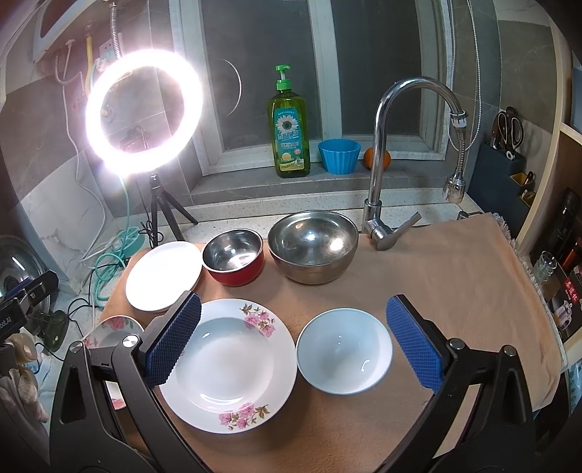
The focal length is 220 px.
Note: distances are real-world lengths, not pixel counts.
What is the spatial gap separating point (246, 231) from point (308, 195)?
0.219 meters

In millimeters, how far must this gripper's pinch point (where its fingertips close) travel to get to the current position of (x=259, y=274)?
271

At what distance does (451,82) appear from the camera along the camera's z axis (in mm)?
420

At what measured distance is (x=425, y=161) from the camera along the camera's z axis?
1.945 feet

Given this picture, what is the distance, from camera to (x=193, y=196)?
1.869 ft

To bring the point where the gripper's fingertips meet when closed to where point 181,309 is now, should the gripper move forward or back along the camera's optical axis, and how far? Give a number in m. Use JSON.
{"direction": "back", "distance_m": 0.043}

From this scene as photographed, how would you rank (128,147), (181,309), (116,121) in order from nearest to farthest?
(181,309) → (128,147) → (116,121)

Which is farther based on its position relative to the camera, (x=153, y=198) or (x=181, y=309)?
(x=153, y=198)

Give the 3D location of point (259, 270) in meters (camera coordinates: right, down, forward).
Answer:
(-0.054, 0.065, 0.369)

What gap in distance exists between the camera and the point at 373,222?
1.364ft

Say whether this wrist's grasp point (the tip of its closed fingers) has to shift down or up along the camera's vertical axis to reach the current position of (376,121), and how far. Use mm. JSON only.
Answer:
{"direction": "up", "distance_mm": 211}

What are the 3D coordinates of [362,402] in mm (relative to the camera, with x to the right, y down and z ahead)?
(87, 211, 207)

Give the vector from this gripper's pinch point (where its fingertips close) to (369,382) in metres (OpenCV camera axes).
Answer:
(0.081, 0.124, 0.060)

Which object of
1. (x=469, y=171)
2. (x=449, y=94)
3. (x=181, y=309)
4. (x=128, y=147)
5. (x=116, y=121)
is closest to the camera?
(x=181, y=309)

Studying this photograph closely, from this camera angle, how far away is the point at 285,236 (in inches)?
15.46

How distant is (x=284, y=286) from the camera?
0.365 meters

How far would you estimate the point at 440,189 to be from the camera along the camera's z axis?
0.534 meters

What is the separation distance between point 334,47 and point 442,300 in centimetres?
61.7

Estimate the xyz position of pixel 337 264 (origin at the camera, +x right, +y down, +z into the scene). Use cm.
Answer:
(6.3, 4.7, 30.8)

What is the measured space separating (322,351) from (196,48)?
2.376 ft

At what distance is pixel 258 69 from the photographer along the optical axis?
0.485 meters

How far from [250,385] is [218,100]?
25.63 inches

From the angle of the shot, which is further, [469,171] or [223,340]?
[469,171]

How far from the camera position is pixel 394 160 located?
1.970 feet

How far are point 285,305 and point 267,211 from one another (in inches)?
11.93

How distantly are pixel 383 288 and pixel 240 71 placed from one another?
0.614 m
